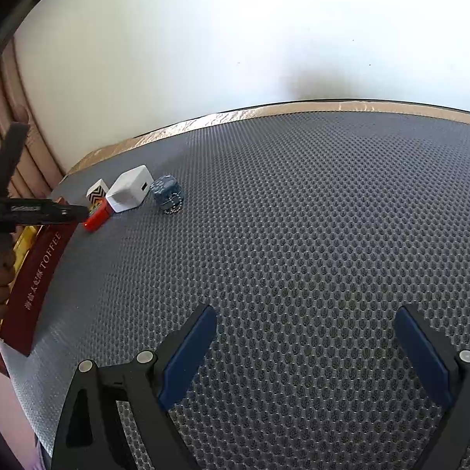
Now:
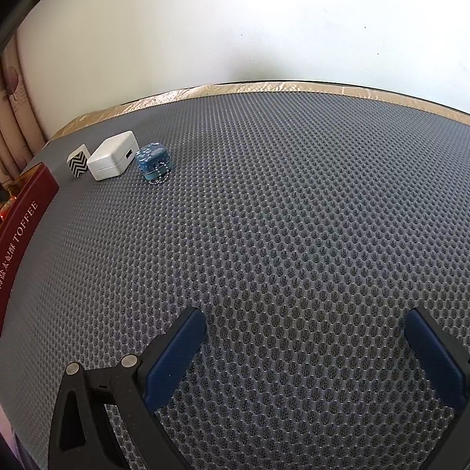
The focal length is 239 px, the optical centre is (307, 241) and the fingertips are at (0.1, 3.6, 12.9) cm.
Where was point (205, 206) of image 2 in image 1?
[215, 230]
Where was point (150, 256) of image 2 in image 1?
[168, 278]
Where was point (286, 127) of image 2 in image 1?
[287, 149]
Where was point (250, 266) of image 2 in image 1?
[255, 281]
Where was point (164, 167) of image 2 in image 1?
[177, 198]
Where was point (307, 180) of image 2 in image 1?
[305, 199]
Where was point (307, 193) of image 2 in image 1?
[305, 211]
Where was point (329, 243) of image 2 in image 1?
[326, 255]
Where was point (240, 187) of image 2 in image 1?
[246, 211]
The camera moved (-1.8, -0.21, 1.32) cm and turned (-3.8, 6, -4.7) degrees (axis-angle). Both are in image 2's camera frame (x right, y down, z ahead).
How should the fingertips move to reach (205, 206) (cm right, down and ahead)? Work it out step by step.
In image 1: (215, 230)
Lens distortion: too large to triangulate
Depth ≈ 16.3 cm
Right of the camera ≈ -7.4 cm
Down from the camera ≈ -2.6 cm
From the fingertips = (right, down, depth) - fingertips = (-7.4, -2.6, 16.3) - (0.1, 3.6, 12.9) = (-7.5, -6.2, 3.4) cm
Would closing now pinch that exact spot? no
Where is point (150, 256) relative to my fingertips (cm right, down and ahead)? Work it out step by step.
In image 1: (168, 278)
Lens distortion: too large to triangulate
Depth ≈ 13.7 cm
Right of the camera ≈ -10.6 cm
Down from the camera ≈ 1.0 cm
From the fingertips = (right, down, depth) - fingertips = (-10.6, 1.0, 13.7) - (0.1, 3.6, 12.9) = (-10.7, -2.6, 0.8) cm
Would closing now pinch that exact spot? no
